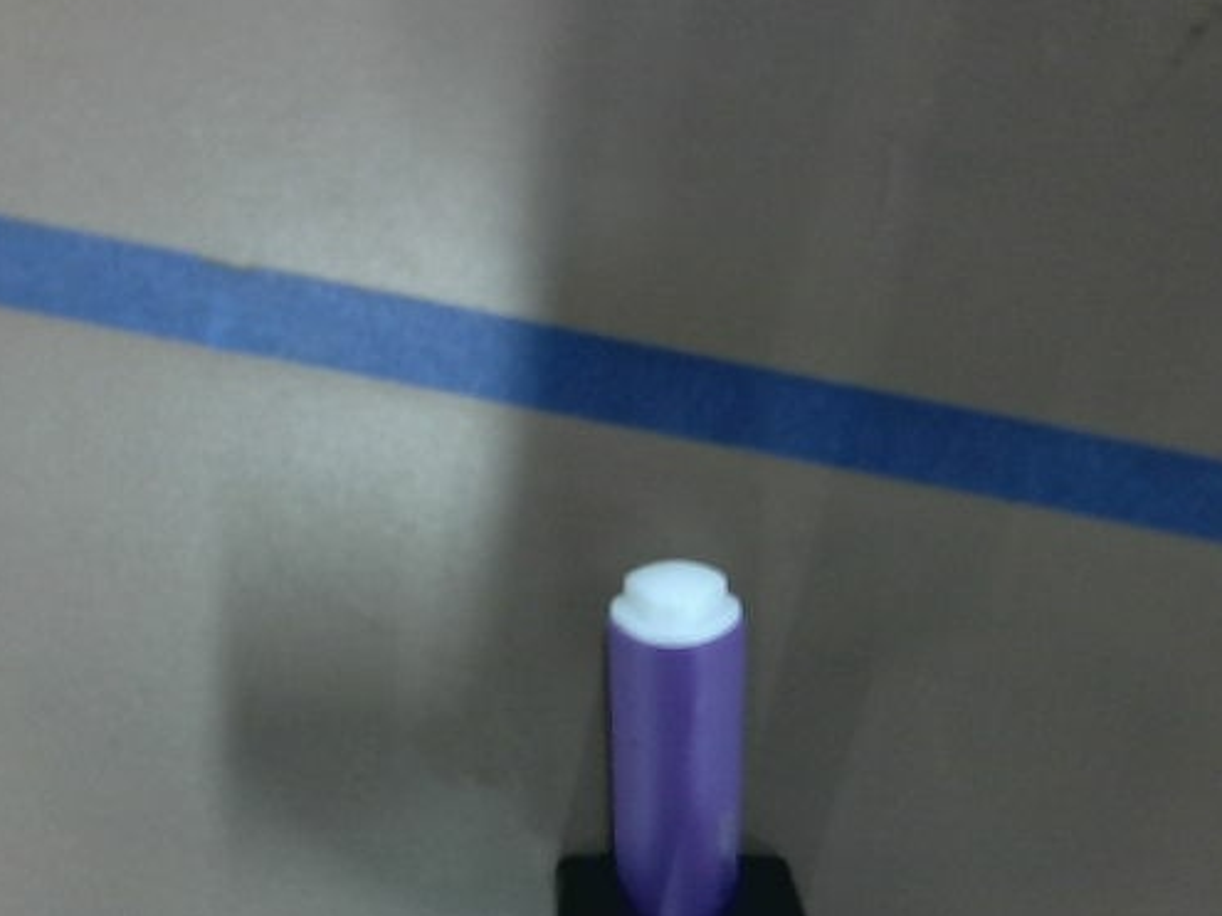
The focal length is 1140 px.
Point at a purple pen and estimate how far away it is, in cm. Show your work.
Pixel: (680, 648)
Endpoints: (613, 833), (739, 833)
Apparent size = 739 - 613 = 126 px
True size ≈ 1.6 cm
Distance from the camera = focal length × true size / apparent size = 1140 × 1.6 / 126 = 14.5 cm
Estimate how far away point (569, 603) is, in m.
0.147
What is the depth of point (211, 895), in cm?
15.8
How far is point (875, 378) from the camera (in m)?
0.139
